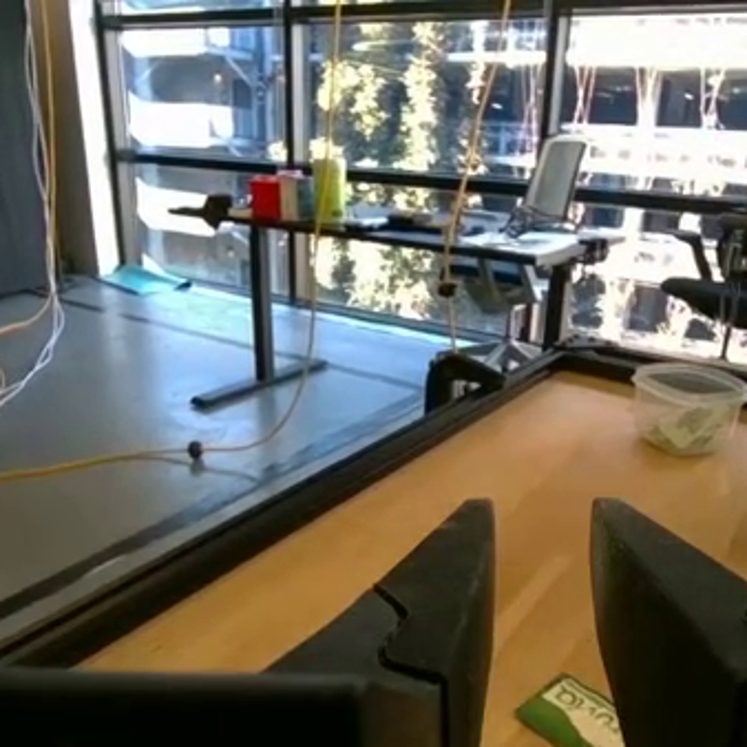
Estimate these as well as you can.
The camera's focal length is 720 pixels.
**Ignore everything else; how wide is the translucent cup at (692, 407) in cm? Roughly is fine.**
Looks like 9 centimeters.

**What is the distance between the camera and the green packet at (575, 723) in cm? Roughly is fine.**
The camera is 33 centimeters from the green packet at (575, 723).

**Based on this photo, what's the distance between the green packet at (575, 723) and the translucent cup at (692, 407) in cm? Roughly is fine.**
34 centimeters or so.

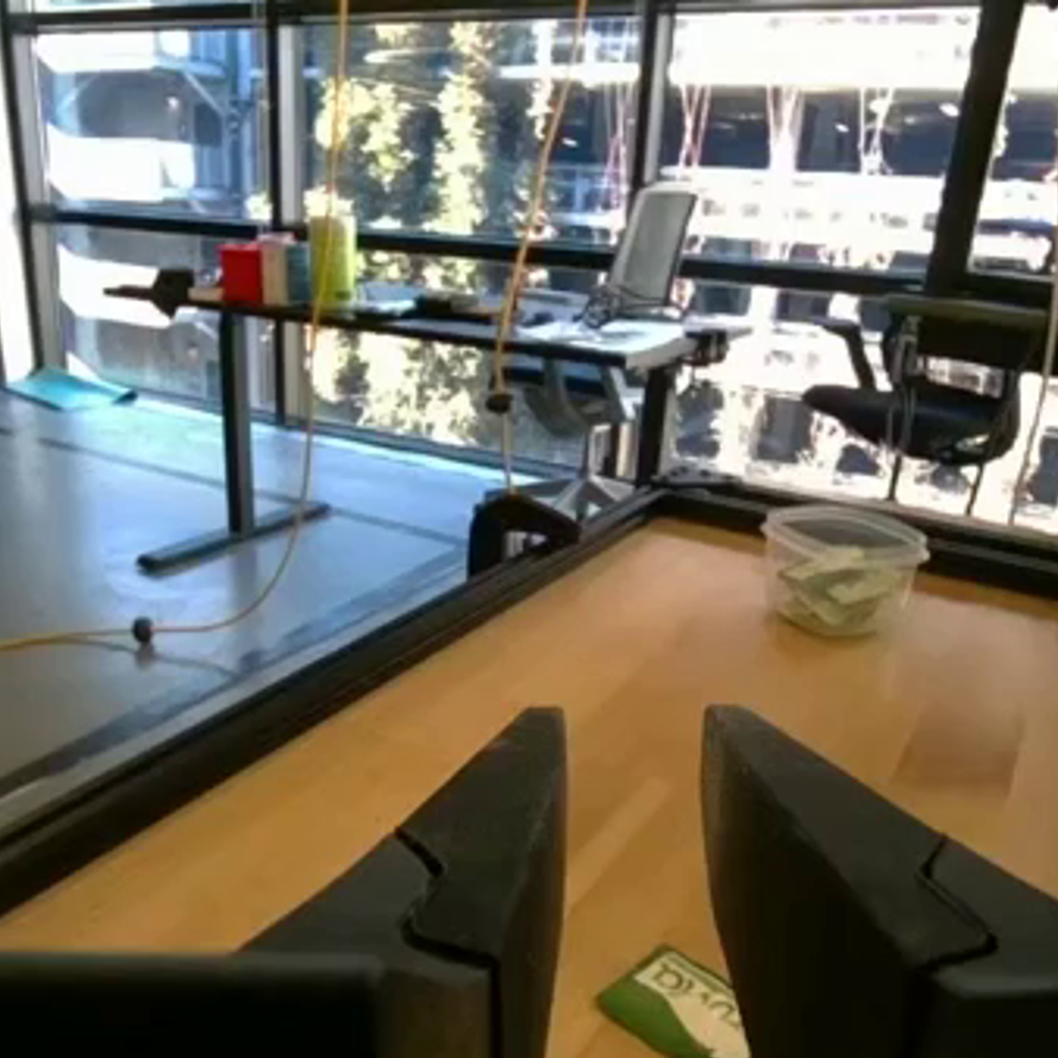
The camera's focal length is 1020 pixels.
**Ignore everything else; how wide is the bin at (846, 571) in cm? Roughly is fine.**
Looks like 9 centimeters.

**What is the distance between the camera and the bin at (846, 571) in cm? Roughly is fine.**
The camera is 60 centimeters from the bin at (846, 571).

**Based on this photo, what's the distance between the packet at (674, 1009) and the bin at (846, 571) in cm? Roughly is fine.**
34 centimeters or so.

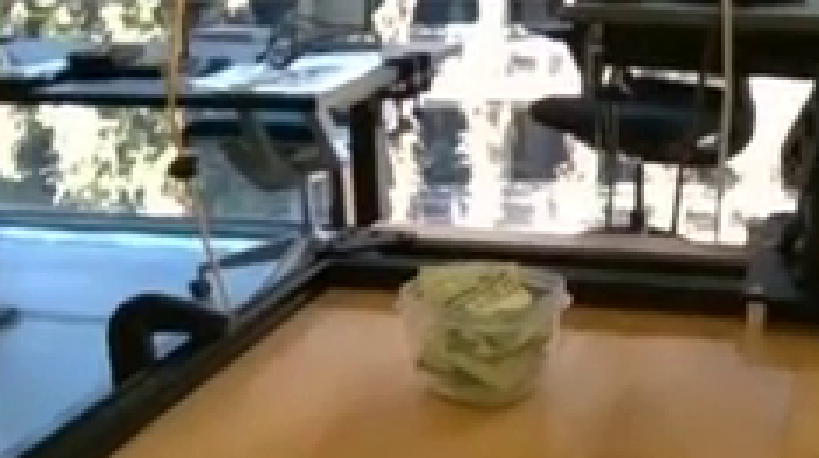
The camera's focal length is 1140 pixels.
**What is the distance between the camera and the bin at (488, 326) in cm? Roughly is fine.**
The camera is 63 centimeters from the bin at (488, 326).

